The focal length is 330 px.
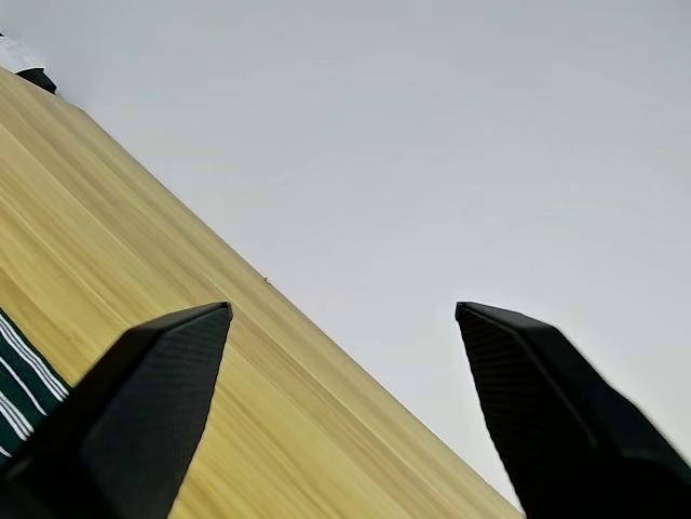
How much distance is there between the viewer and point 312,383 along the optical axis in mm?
547

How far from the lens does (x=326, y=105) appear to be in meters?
0.77

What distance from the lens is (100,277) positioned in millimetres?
393

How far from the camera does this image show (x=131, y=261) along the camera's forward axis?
46.7 cm

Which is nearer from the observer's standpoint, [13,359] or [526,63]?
[13,359]

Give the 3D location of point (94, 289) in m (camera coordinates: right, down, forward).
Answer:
(-0.282, 0.010, 0.369)

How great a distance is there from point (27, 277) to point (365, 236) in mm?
587

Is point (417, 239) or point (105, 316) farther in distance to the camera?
point (417, 239)

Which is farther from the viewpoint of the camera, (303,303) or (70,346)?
(303,303)

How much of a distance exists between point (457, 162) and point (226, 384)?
0.64m

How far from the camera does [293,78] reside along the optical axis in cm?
77.7

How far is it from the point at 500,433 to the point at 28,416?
29.3cm

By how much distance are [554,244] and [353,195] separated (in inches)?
17.67

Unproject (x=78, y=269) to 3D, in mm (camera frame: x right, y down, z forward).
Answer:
(-306, -13, 376)

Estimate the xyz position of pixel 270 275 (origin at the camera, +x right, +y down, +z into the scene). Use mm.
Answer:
(-188, -13, 820)

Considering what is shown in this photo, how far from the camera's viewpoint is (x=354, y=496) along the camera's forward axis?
38.9 cm

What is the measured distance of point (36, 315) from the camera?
11.34 inches

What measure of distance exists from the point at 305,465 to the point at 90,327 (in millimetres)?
268

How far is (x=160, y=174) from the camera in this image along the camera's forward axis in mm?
857

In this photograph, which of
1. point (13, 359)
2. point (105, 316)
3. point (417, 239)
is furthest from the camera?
point (417, 239)

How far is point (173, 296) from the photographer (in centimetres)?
47.0

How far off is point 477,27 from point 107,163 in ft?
2.78

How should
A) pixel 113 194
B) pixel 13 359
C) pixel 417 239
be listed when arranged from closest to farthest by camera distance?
1. pixel 13 359
2. pixel 113 194
3. pixel 417 239
